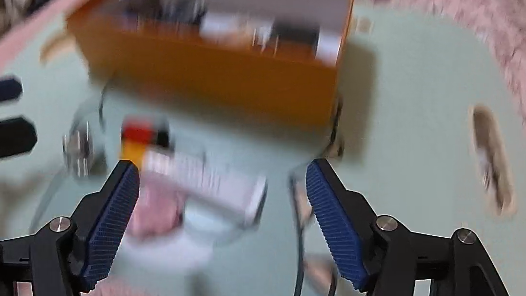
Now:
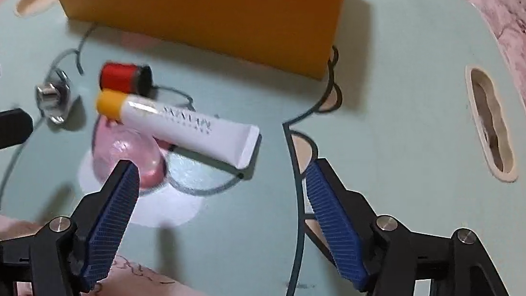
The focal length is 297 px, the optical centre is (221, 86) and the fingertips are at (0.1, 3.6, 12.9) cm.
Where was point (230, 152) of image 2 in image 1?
[239, 200]
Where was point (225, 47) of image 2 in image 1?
[236, 102]
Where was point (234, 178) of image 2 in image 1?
[243, 229]
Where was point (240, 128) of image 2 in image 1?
[249, 179]
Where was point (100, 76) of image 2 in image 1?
[121, 129]
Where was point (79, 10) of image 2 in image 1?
[99, 61]
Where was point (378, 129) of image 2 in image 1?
[379, 174]
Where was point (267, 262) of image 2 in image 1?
out of view
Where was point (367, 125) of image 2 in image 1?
[369, 171]
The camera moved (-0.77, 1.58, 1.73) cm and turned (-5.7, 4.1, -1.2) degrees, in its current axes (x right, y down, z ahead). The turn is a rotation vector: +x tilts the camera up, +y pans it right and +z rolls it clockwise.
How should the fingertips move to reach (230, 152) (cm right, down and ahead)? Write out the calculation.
In image 1: (239, 200)
Lens distortion: too large to triangulate
Depth ≈ 14.8 cm
Right of the camera = (x - centre x) × depth / focal length = (230 - 221) × 14.8 / 297 = 0.4 cm
Down from the camera = (y - centre y) × depth / focal length = (152 - 86) × 14.8 / 297 = 3.3 cm
From the fingertips = (right, down, depth) - fingertips = (0.4, 3.3, 14.8) - (0.1, 3.6, 12.9) = (0.3, -0.3, 1.9) cm
Between the fingers? no
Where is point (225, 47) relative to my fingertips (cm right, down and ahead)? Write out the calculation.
In image 1: (236, 102)
Lens distortion: small
Without the rotation = (236, 102) rotated by (5.7, -4.1, 1.2) degrees = (215, 73)
Disparity in y = 73 - 47 = 26 px
Pixels from centre = 73 - 86 = -13 px
Depth = (focal length × move down - pixels from centre × move ahead) / disparity = (297 × 1.58 - (-13) × 1.73) / 26 = (469.26 - (-22.49)) / 26 = 491.75 / 26 = 18.9 cm
Right of the camera = (x - centre x) × depth / focal length = (225 - 221) × 18.9 / 297 = 0.3 cm
Down from the camera = (y - centre y) × depth / focal length = (47 - 86) × 18.9 / 297 = -2.5 cm
From the fingertips = (right, down, depth) - fingertips = (0.3, -2.5, 18.9) - (0.1, 3.6, 12.9) = (0.2, -6.1, 6.0) cm
Between the fingers? no
